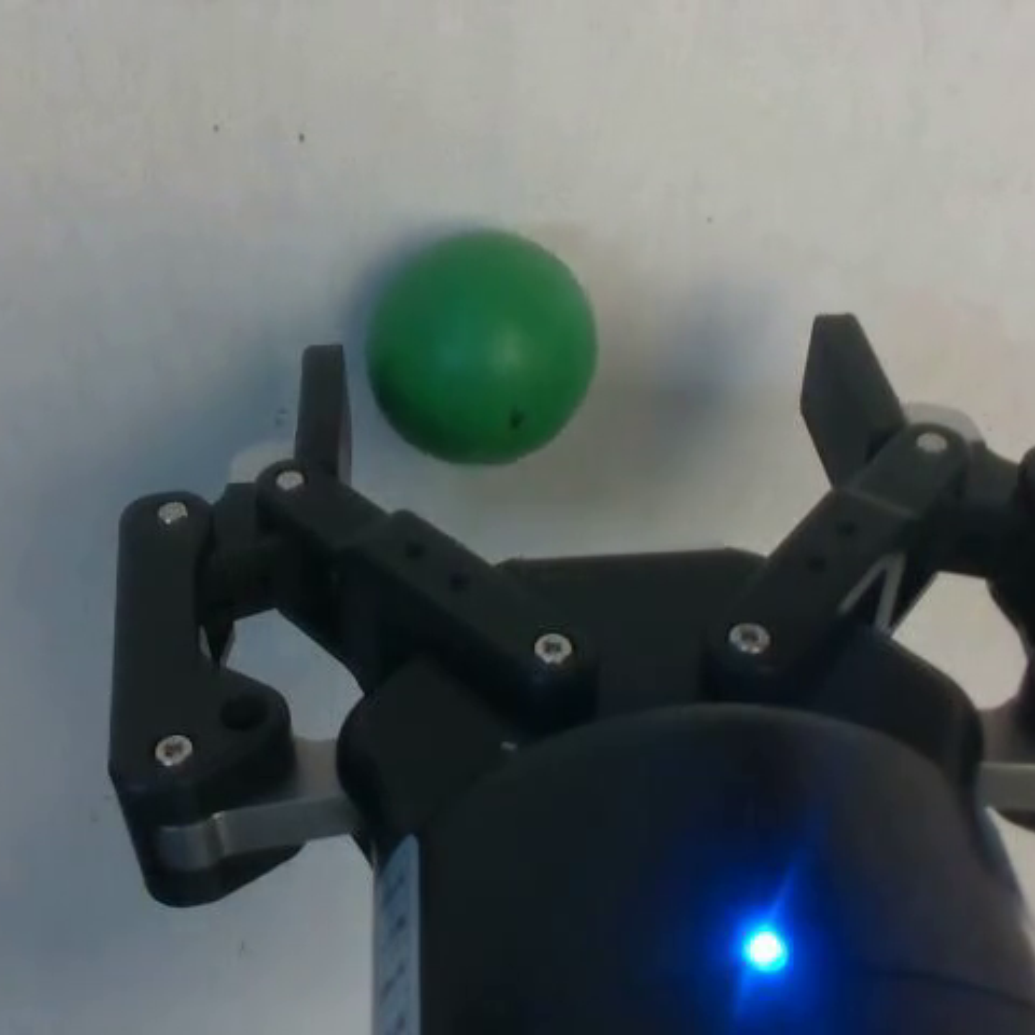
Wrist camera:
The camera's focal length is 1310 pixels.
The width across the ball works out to 43 mm.
